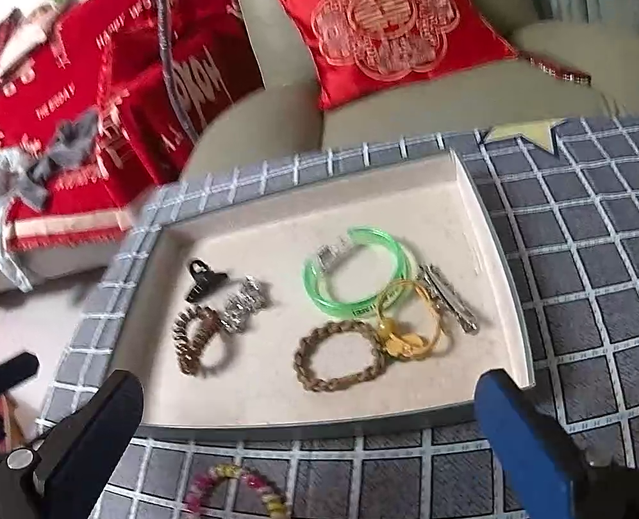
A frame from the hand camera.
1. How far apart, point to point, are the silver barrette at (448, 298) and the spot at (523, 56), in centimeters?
63.2
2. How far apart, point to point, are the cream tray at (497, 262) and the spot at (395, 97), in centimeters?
53.3
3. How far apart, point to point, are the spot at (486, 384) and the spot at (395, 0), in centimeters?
82.7
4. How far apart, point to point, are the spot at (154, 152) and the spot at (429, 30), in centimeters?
64.5
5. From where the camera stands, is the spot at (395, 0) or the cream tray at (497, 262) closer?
cream tray at (497, 262)
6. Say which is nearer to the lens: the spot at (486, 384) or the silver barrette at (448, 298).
spot at (486, 384)
